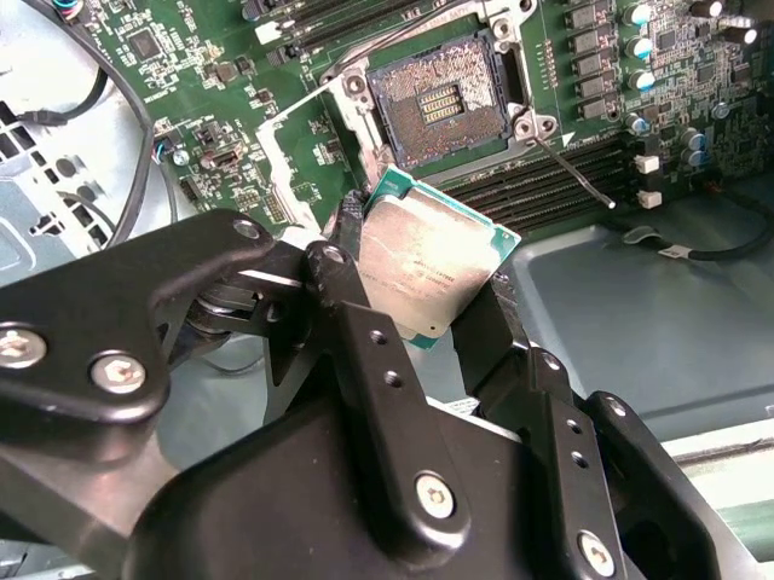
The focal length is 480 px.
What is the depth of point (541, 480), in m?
0.08
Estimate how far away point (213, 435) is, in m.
0.24
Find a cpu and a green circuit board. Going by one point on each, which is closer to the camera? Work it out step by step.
Cpu: pixel (434, 248), depth ≈ 14.7 cm
Green circuit board: pixel (207, 109), depth ≈ 23.5 cm
Depths: 14.7 < 23.5
Answer: cpu
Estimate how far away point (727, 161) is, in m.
0.25
